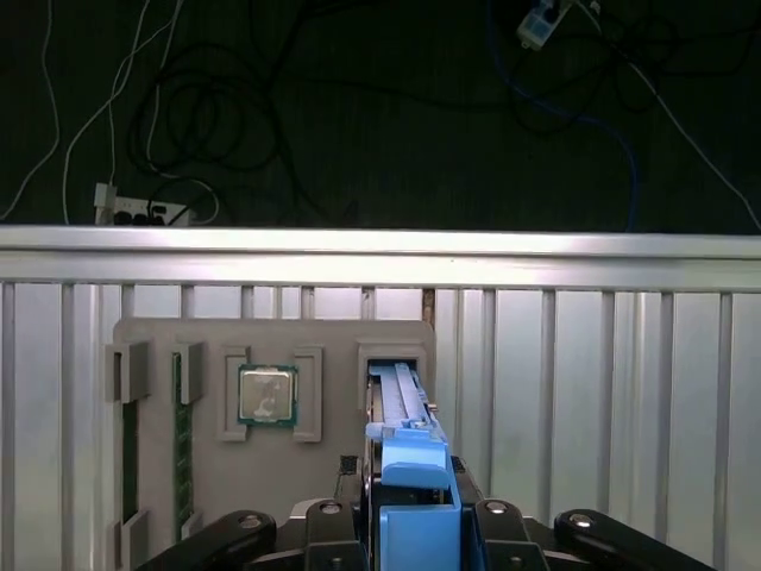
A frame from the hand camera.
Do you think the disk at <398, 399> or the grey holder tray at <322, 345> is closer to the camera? disk
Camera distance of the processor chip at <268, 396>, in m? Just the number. 0.291
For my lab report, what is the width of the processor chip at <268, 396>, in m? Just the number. 0.035
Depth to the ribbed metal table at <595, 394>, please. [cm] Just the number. 31.3
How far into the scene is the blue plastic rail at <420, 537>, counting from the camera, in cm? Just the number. 11.3
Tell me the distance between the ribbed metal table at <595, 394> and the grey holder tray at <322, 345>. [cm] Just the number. 18.4
